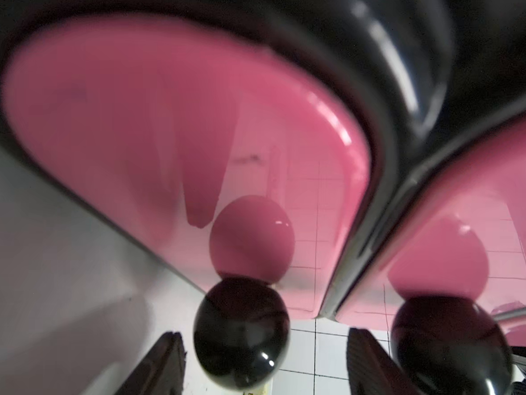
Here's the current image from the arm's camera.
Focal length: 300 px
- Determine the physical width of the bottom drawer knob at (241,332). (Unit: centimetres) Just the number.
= 2.8
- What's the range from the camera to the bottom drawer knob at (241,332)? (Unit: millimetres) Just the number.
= 83
